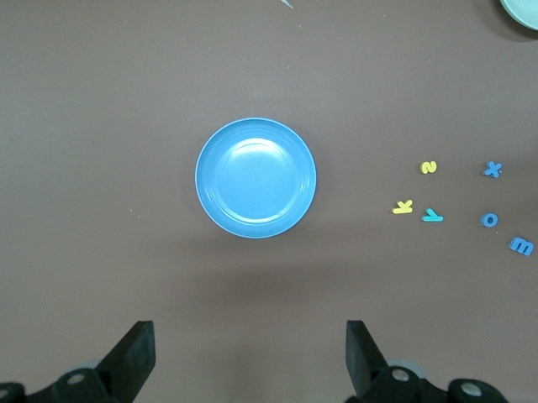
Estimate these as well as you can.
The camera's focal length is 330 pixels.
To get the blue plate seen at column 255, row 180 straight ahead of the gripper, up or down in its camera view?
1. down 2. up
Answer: 2
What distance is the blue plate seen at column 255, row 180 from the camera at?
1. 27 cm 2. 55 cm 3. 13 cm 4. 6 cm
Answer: 2
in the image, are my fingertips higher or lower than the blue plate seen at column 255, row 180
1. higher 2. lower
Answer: 2
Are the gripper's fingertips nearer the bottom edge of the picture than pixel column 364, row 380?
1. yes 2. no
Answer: 2
